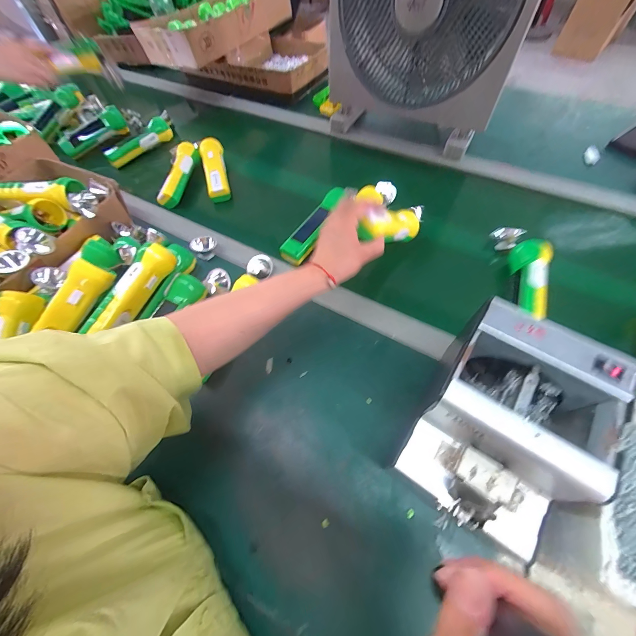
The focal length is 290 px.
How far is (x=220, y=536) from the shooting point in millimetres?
312

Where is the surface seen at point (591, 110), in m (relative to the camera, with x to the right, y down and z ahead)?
(0.652, -0.493, 0.681)

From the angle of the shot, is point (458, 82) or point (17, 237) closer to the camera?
point (17, 237)

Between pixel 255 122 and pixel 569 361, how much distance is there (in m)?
0.920

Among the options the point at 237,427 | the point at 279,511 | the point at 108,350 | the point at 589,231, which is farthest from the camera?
the point at 589,231

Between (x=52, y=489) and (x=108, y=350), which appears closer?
(x=52, y=489)

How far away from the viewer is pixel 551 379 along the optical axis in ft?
0.881

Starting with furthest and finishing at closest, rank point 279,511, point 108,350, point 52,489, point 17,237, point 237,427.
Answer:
point 17,237 > point 237,427 > point 279,511 > point 108,350 > point 52,489

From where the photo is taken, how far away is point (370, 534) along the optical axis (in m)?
0.308

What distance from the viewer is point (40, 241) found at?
1.431 ft

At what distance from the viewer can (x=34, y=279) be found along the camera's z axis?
431 mm

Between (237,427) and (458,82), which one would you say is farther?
(458,82)

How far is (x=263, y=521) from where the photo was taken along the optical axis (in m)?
0.319

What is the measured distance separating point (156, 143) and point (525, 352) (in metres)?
0.878

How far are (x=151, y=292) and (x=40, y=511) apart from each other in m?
0.308

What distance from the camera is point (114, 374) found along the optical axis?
22.6 cm

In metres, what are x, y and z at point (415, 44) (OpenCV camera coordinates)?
(0.181, -0.509, 0.533)

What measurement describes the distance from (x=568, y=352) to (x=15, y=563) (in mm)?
397

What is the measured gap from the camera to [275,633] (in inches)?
10.70

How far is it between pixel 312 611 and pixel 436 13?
85.6 cm

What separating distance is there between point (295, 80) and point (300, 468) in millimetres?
907

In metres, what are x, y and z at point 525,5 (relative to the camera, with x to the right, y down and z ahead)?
(0.327, -0.491, 0.450)

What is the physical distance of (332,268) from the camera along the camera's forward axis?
370 mm
